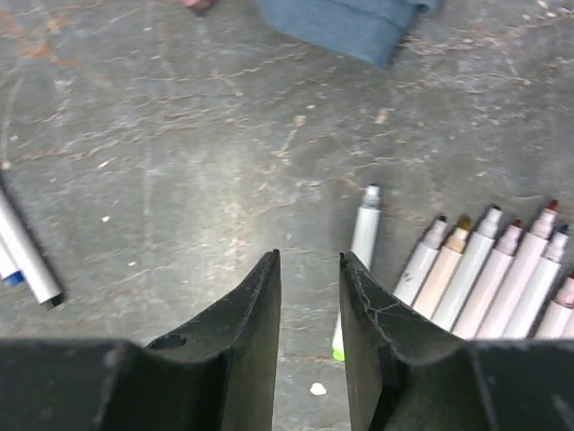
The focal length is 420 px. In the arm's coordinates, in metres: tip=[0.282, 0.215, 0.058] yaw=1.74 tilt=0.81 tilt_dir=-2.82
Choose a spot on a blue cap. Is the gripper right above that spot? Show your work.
Blue cap: at (16, 279)
Spot straight below the gripper: (325, 245)
Gap right in the image ≈ -0.159 m
Gap up in the image ≈ -0.021 m
Image right, in the arm's axes = (cos(yaw), sin(yaw)) = (cos(1.74), sin(1.74)) = (-0.168, 0.986)
Image up, in the arm's axes = (-sin(yaw), cos(yaw)) = (-0.986, -0.168)
Move = gap right × image right + gap up × image up = -0.159 × (-0.168, 0.986) + (-0.021) × (-0.986, -0.168) = (0.047, -0.153) m
Goal = tip + move = (0.282, 0.215) + (0.047, -0.153) = (0.329, 0.062) m
Length of the move = √(0.047² + (-0.153)²) = 0.160 m
Lined up (within 0.02 m)? 0.160 ≥ 0.02, so no
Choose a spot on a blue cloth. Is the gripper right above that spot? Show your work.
Blue cloth: at (352, 7)
Spot straight below the gripper: (325, 245)
Gap right in the image ≈ 0.013 m
Gap up in the image ≈ 0.095 m
Image right, in the arm's axes = (cos(yaw), sin(yaw)) = (cos(1.74), sin(1.74)) = (-0.168, 0.986)
Image up, in the arm's axes = (-sin(yaw), cos(yaw)) = (-0.986, -0.168)
Move = gap right × image right + gap up × image up = 0.013 × (-0.168, 0.986) + 0.095 × (-0.986, -0.168) = (-0.096, -0.003) m
Goal = tip + move = (0.282, 0.215) + (-0.096, -0.003) = (0.186, 0.212) m
Length of the move = √((-0.096)² + (-0.003)²) = 0.096 m
Lined up (within 0.02 m)? 0.096 ≥ 0.02, so no
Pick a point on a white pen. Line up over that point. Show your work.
White pen: at (481, 241)
Spot straight below the gripper: (325, 245)
Gap right in the image ≈ 0.069 m
Gap up in the image ≈ 0.004 m
Image right, in the arm's axes = (cos(yaw), sin(yaw)) = (cos(1.74), sin(1.74)) = (-0.168, 0.986)
Image up, in the arm's axes = (-sin(yaw), cos(yaw)) = (-0.986, -0.168)
Move = gap right × image right + gap up × image up = 0.069 × (-0.168, 0.986) + 0.004 × (-0.986, -0.168) = (-0.016, 0.067) m
Goal = tip + move = (0.282, 0.215) + (-0.016, 0.067) = (0.266, 0.282) m
Length of the move = √((-0.016)² + 0.067²) = 0.069 m
Lined up to begin with (within 0.02 m)? 0.069 ≥ 0.02, so no
